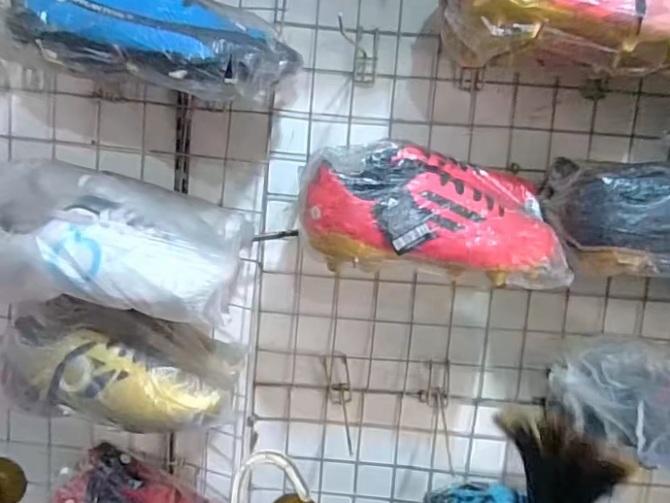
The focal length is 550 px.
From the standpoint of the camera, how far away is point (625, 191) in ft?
1.787

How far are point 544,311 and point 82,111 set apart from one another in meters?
0.641

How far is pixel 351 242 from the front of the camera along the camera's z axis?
51.6 centimetres

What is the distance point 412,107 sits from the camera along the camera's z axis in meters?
0.669

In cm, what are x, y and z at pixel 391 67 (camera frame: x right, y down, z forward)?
(6.9, -22.3, 65.6)

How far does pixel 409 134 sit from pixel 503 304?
0.252 meters

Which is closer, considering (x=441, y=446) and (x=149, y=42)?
(x=149, y=42)

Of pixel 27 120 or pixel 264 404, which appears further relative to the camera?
pixel 264 404

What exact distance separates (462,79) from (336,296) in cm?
31.3

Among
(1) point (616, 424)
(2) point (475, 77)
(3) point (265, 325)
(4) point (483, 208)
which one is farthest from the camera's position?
(3) point (265, 325)

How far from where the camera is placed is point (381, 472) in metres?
0.777

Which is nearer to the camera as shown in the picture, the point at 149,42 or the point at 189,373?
the point at 149,42

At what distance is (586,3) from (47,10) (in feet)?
1.537

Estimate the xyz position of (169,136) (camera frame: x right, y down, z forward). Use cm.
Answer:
(-20.5, -14.2, 66.2)

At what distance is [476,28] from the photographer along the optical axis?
50.5 cm

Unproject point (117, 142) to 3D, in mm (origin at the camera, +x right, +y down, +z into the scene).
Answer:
(-273, -137, 668)

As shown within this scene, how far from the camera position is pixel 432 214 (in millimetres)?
509

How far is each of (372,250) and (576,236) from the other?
21.8 cm

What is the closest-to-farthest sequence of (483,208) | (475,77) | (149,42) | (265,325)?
(149,42)
(483,208)
(475,77)
(265,325)

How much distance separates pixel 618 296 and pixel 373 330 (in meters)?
0.317

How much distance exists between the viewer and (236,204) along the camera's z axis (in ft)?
2.234

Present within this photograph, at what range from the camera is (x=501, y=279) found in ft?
1.754

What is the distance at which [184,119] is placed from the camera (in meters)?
0.657
